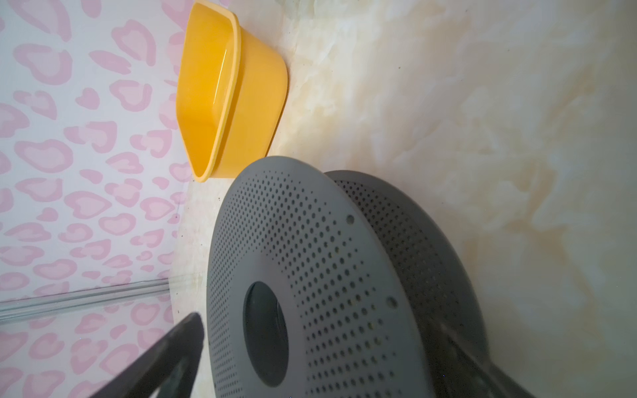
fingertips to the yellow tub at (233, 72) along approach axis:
15.2 cm
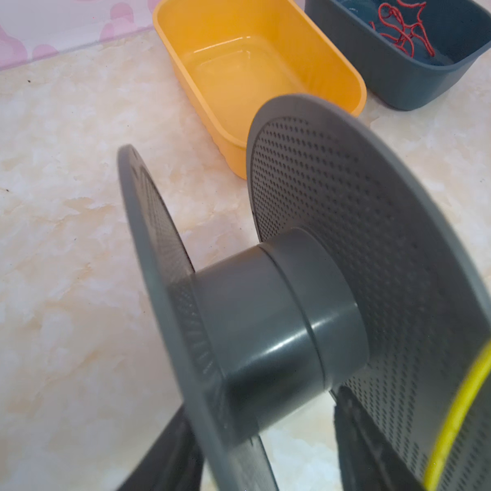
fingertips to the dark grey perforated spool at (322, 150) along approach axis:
3.5 cm
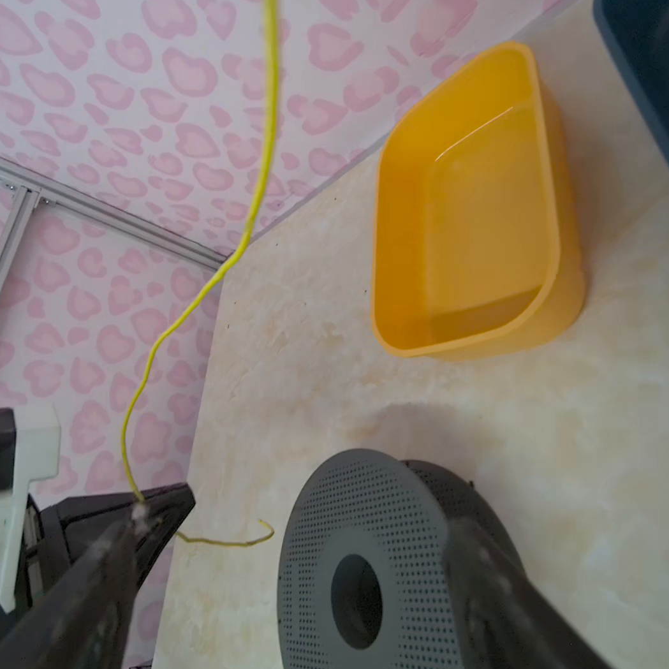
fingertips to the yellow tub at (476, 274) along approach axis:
29.0 cm
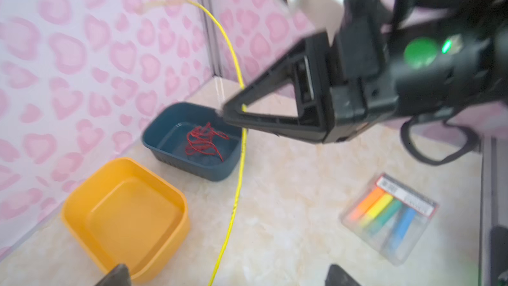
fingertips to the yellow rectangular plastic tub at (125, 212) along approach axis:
30.4 cm
